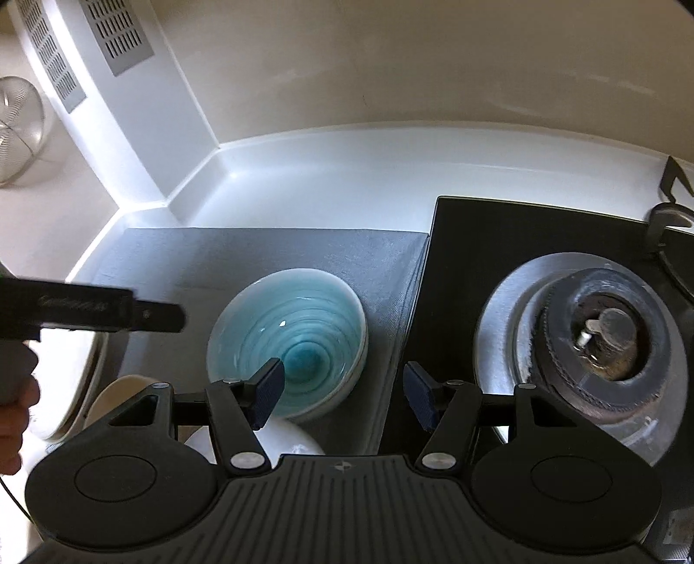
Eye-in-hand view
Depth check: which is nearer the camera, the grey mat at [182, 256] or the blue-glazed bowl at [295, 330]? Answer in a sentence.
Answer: That would be the blue-glazed bowl.
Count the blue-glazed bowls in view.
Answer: One
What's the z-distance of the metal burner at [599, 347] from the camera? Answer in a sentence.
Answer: I'd say 173 mm.
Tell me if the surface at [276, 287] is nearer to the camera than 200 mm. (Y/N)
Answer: N.
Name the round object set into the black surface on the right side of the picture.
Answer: A gas stove burner
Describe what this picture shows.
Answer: A black gripper is held over a kitchen counter where a blue-glazed bowl sits on a grey mat, with other dishes nearby and a black gas stove on the right.
